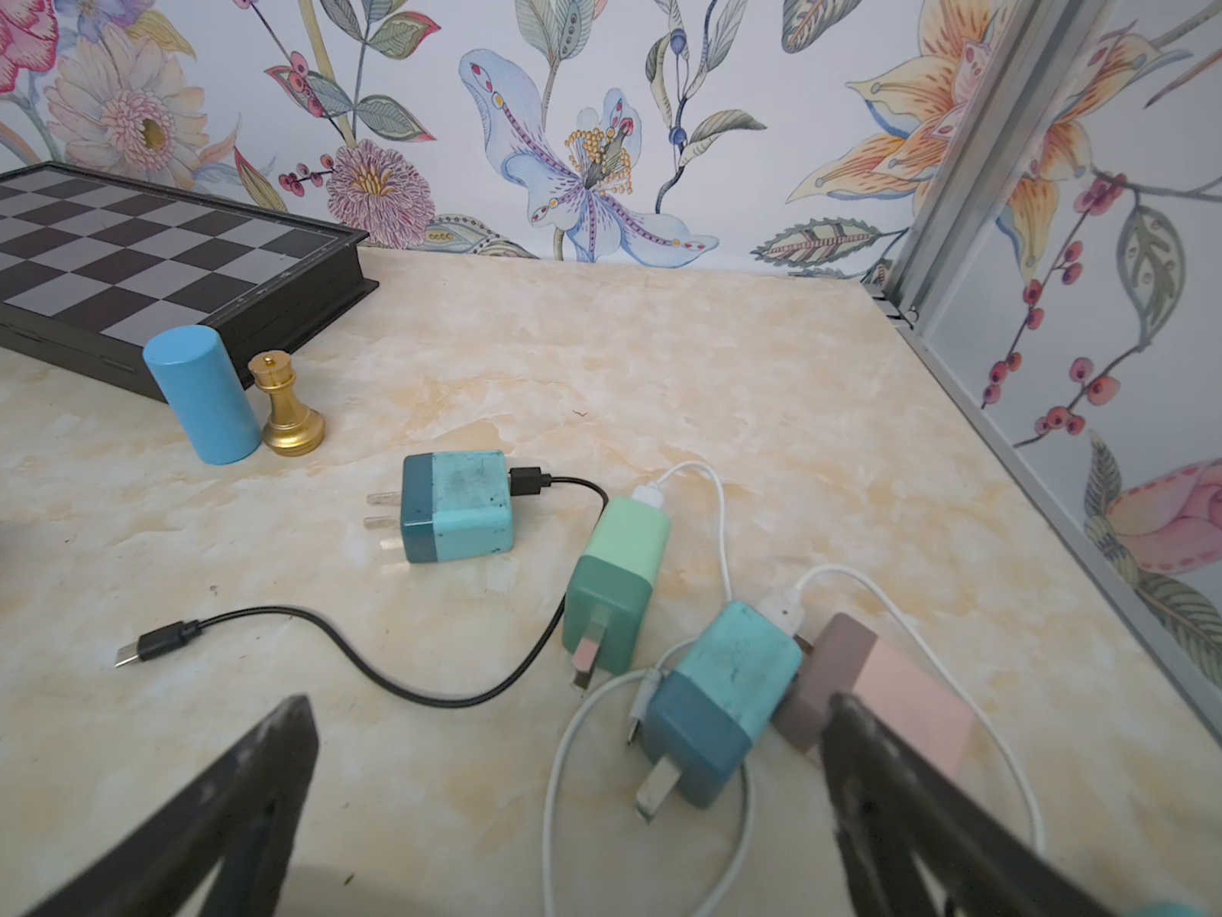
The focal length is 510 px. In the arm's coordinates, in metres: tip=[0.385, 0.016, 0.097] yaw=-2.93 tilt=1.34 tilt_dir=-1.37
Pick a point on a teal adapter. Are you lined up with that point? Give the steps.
Teal adapter: at (713, 704)
Where the gripper would land if lowered straight down: (554, 865)
Offset right in the image ≈ 0.042 m
Offset up in the image ≈ 0.025 m
Image right, in the arm's axes = (cos(yaw), sin(yaw)) = (cos(-2.93), sin(-2.93)) = (-0.978, -0.210)
Image up, in the arm's axes = (-sin(yaw), cos(yaw)) = (0.210, -0.978)
Move = offset right * image right + offset up * image up = 0.042 * (-0.978, -0.210) + 0.025 * (0.210, -0.978) = (-0.036, -0.033) m
Target = tip + move = (0.385, 0.016) + (-0.036, -0.033) = (0.349, -0.017) m
Distance to move = sqrt((-0.036)^2 + (-0.033)^2) = 0.049 m
Lined up (within 0.02 m)? 0.049 >= 0.02, so no
